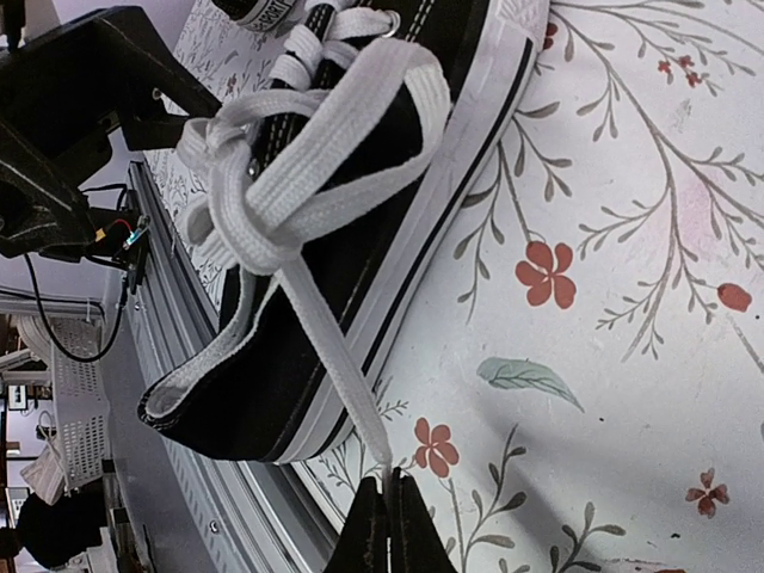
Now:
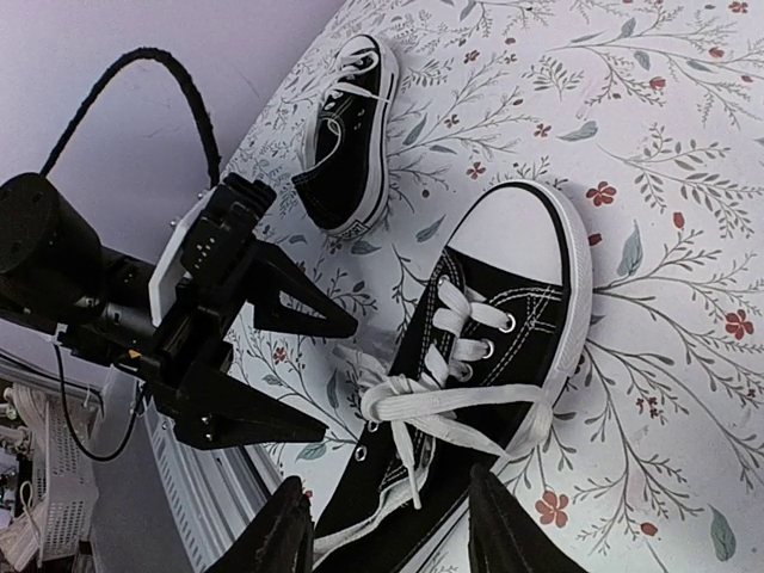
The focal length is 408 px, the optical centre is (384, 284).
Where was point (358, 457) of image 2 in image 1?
moved
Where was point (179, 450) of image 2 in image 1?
[148, 326]
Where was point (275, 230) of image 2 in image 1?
[213, 61]
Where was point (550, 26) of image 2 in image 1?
out of view
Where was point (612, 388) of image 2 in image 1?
[612, 54]
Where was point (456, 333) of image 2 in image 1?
[336, 6]
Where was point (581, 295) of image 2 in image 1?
out of view
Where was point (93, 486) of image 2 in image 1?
[105, 399]
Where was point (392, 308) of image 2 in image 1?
hidden
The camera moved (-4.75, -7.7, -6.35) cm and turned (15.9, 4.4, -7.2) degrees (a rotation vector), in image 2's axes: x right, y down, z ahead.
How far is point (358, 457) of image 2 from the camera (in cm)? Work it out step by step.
In image 1: it moved, so can't triangulate
Estimated depth ≈ 20.2 cm
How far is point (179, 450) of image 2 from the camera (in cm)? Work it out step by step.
In image 1: (148, 326)
Lens distortion: too large to triangulate
Estimated depth ≈ 38.6 cm
